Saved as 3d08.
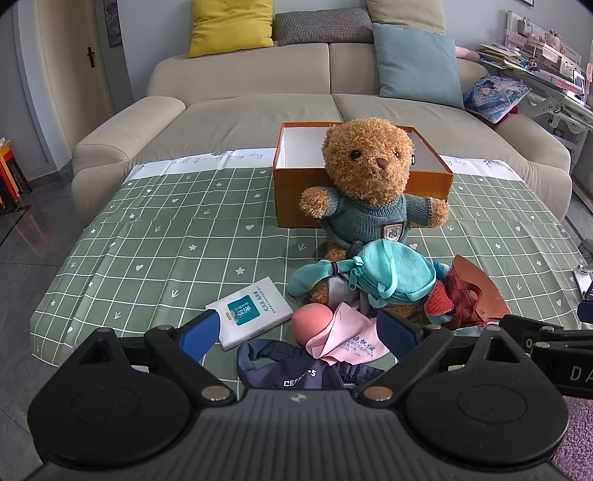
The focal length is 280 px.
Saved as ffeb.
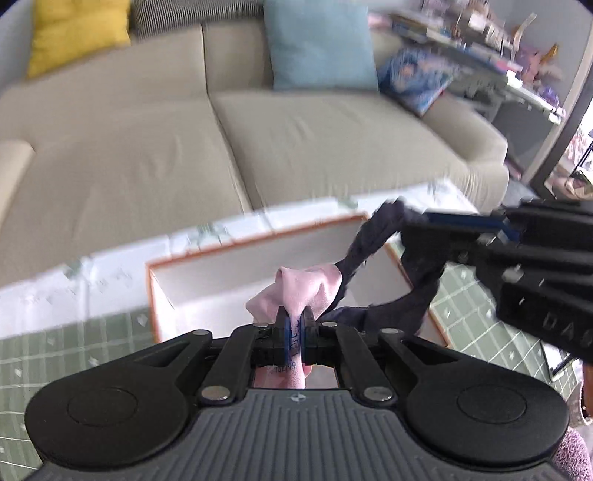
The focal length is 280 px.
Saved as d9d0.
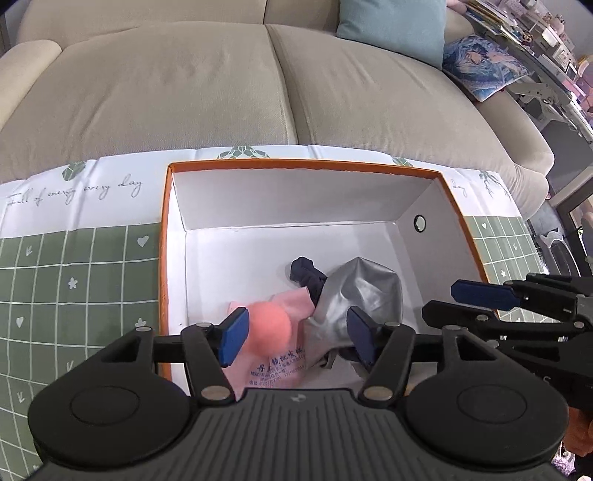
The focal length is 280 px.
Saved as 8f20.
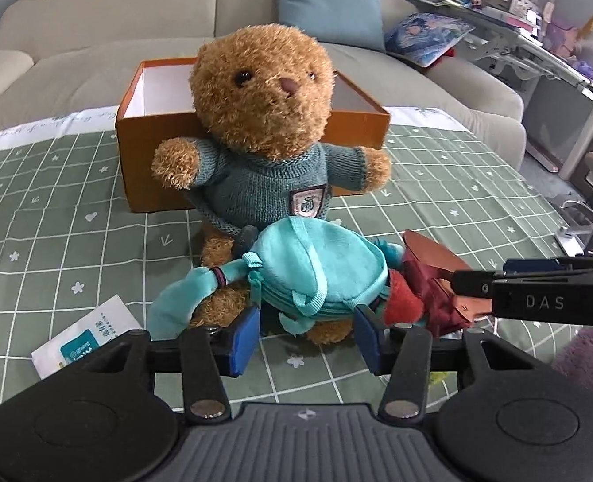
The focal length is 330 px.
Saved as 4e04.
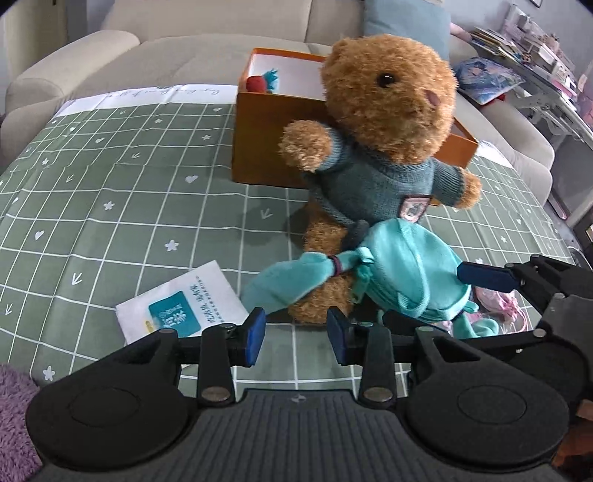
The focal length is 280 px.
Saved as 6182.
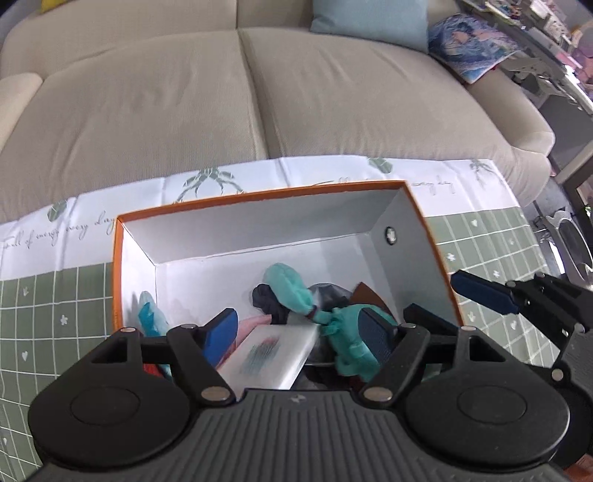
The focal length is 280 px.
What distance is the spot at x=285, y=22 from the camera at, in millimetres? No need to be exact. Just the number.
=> 676
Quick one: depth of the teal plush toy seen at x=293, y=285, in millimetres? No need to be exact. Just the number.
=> 276
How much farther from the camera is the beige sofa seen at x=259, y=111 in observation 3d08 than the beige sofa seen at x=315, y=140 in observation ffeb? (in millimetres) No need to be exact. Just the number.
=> 297
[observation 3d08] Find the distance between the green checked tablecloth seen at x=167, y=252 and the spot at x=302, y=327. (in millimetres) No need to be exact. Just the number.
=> 289
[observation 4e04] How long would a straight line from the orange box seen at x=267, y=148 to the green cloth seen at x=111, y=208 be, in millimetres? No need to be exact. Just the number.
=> 190
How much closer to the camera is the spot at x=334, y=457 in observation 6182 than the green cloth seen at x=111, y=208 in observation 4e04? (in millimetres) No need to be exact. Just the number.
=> 219
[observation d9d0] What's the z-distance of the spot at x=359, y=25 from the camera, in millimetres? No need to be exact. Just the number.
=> 633
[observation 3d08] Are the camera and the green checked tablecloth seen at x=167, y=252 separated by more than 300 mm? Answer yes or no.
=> Yes
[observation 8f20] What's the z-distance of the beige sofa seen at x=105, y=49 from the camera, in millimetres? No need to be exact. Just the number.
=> 815
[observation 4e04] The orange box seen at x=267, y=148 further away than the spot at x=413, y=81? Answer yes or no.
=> Yes
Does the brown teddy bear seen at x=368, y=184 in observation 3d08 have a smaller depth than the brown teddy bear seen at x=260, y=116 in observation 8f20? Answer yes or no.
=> No
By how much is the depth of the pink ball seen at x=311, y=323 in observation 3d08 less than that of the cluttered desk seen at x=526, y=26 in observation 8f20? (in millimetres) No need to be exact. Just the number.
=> 579
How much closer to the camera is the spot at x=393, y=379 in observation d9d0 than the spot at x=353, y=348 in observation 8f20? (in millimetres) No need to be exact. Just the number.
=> 202
